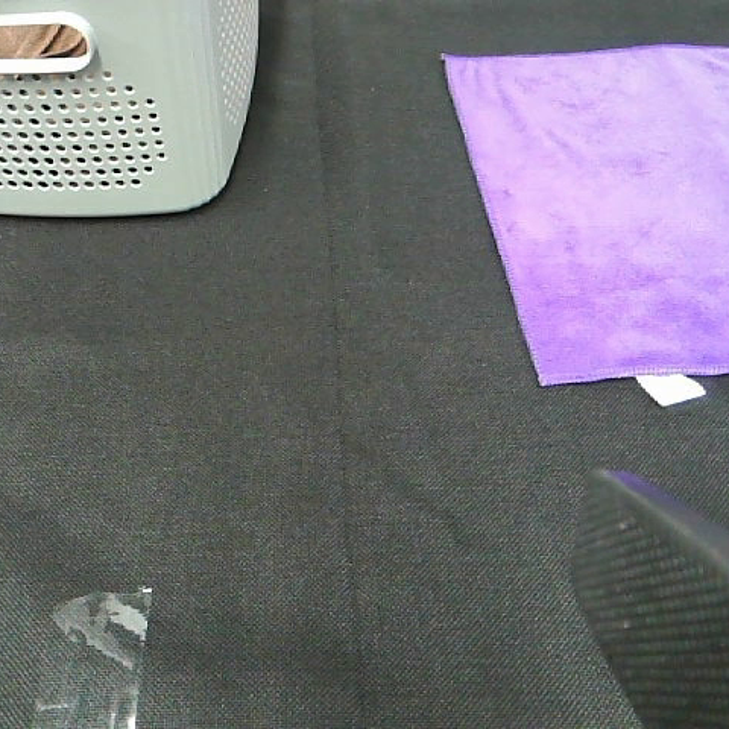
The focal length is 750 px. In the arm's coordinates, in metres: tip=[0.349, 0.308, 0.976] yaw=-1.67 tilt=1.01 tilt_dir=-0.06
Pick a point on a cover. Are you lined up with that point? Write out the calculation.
Cover: pixel (104, 647)
Where the gripper would land, going straight down: below the image
Offset right in the image ≈ -0.085 m
Offset up in the image ≈ 0.041 m
Image right, in the arm's axes = (cos(yaw), sin(yaw)) = (cos(-1.67), sin(-1.67)) = (-0.099, -0.995)
Image up, in the arm's axes = (-sin(yaw), cos(yaw)) = (0.995, -0.099)
Move = offset right * image right + offset up * image up = -0.085 * (-0.099, -0.995) + 0.041 * (0.995, -0.099) = (0.049, 0.081) m
New position = tip + move = (0.349, 0.308) + (0.049, 0.081) = (0.398, 0.389) m
Length of the move = sqrt(0.049^2 + 0.081^2) = 0.095 m
Lined up (within 0.02 m)? 0.095 >= 0.02, so no
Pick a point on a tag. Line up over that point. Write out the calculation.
Tag: pixel (672, 391)
Where the gripper would land, going straight down: below the image
Offset right in the image ≈ 0.205 m
Offset up in the image ≈ 0.178 m
Image right, in the arm's axes = (cos(yaw), sin(yaw)) = (cos(-1.67), sin(-1.67)) = (-0.099, -0.995)
Image up, in the arm's axes = (-sin(yaw), cos(yaw)) = (0.995, -0.099)
Move = offset right * image right + offset up * image up = 0.205 * (-0.099, -0.995) + 0.178 * (0.995, -0.099) = (0.157, -0.222) m
New position = tip + move = (0.349, 0.308) + (0.157, -0.222) = (0.506, 0.086) m
Length of the move = sqrt(0.157^2 + (-0.222)^2) = 0.272 m
Already lined up (within 0.02 m)? 0.272 >= 0.02, so no
